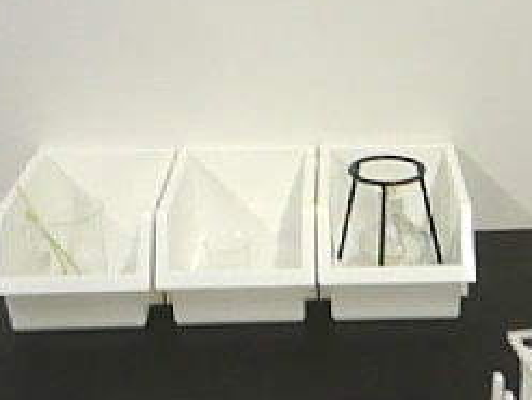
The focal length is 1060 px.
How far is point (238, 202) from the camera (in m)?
1.256
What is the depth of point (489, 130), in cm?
124.7
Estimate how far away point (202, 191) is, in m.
1.247
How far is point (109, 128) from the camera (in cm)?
121.8
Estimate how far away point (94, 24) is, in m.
1.167
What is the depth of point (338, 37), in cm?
119.7
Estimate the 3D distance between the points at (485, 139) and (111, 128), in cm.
43.3
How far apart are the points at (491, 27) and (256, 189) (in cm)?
32.9
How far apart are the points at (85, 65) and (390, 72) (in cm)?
34.2
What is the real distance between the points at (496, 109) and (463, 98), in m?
0.040
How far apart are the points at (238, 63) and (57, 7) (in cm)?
20.5
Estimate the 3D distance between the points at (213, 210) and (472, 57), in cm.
35.2
